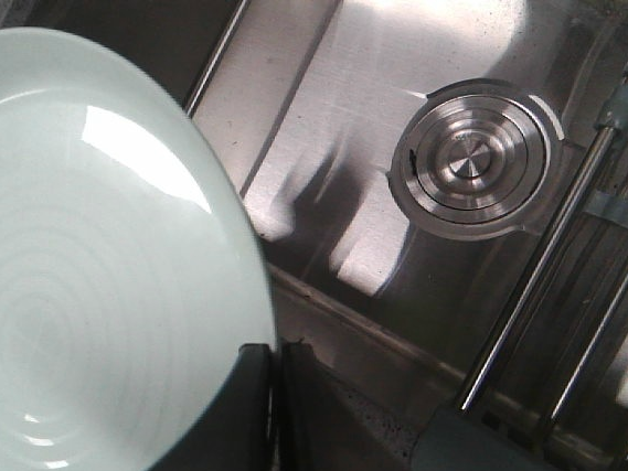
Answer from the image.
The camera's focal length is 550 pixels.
From the lens, the plate at (97, 286) is about 0.171 m away.
A straight line from the round drain at (472, 153) to the plate at (97, 286) would be 0.372 m long.
From where the picture was taken, the round drain at (472, 153) is about 0.457 m away.
The physical width of the round drain at (472, 153) comes out to 0.116 m.
